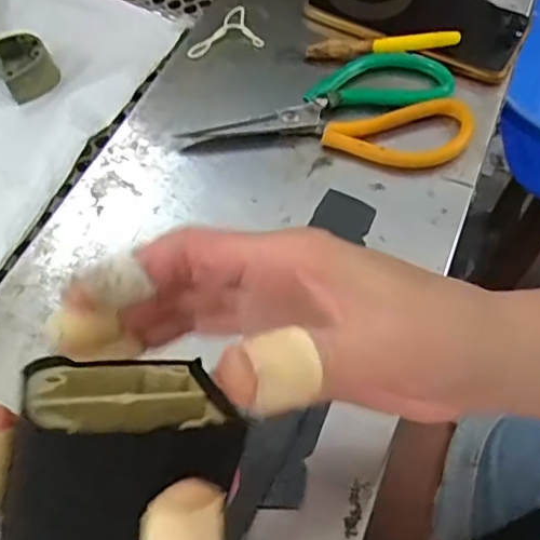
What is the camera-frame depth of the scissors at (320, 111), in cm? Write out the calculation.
Opposite edges: (176, 135), (473, 133)
True span across the line of sight ≈ 20.3 cm
Span in the image = √((473 − 176)² + (135 − 133)²) = 297 px
Focal length ≈ 640 px
Distance = focal length × true span ÷ span in the image = 640 × 20.3 ÷ 297 = 43.7 cm
